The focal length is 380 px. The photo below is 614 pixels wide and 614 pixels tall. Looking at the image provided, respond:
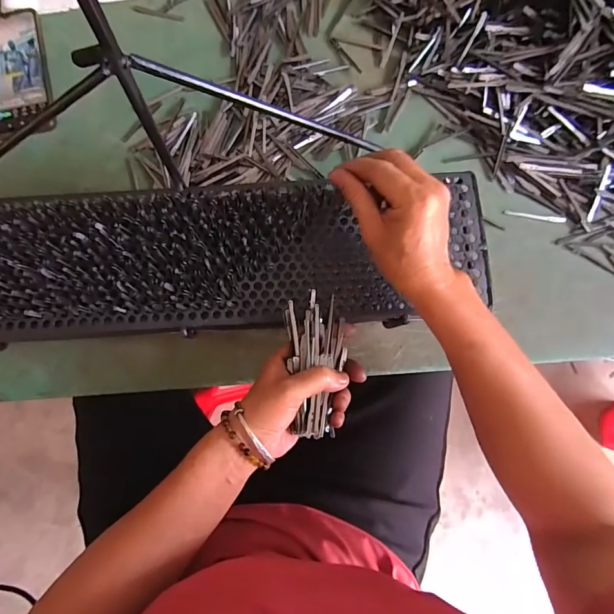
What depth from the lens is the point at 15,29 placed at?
0.444 m

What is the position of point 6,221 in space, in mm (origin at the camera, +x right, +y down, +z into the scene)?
(-290, -81, 336)

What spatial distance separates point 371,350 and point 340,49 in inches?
14.73

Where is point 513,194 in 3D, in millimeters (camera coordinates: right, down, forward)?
(237, -132, 477)

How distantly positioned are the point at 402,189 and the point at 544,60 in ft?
1.036

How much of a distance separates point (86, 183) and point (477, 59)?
486mm

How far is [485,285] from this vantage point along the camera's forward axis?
0.391 metres

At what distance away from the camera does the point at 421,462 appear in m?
0.479

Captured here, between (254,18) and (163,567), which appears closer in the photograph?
(163,567)

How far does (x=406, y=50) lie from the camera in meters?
0.481

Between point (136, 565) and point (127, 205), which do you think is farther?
point (127, 205)

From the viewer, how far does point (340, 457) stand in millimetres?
453

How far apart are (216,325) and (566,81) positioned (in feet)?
1.534

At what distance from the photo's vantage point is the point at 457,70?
46.7 cm

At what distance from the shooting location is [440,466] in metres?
0.498

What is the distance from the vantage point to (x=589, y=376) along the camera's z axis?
112.5 centimetres

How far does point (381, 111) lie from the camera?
1.554 ft

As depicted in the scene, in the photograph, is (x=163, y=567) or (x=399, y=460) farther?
(x=399, y=460)

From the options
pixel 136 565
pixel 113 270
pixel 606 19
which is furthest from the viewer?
pixel 606 19

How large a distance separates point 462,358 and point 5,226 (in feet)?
1.394

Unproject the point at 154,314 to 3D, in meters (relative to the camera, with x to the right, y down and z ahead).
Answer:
(-0.148, 0.008, 0.353)

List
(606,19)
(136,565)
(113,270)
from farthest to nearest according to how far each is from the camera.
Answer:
(606,19) > (113,270) > (136,565)

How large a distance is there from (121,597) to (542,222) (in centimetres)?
54.8
